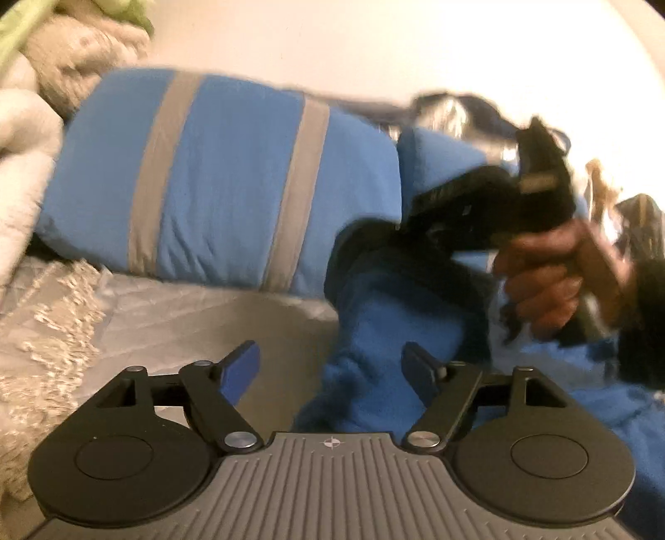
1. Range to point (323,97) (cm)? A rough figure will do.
It's roughly 57 cm from the lens.
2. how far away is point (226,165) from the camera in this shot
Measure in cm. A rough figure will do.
I'd say 36 cm.
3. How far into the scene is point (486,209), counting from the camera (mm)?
199 mm, roughly.
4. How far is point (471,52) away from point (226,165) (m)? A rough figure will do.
That's roughly 0.85 m.
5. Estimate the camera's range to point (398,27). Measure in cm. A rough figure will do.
Roughly 65 cm from the viewpoint.
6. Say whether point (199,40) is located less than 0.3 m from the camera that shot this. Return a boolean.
false
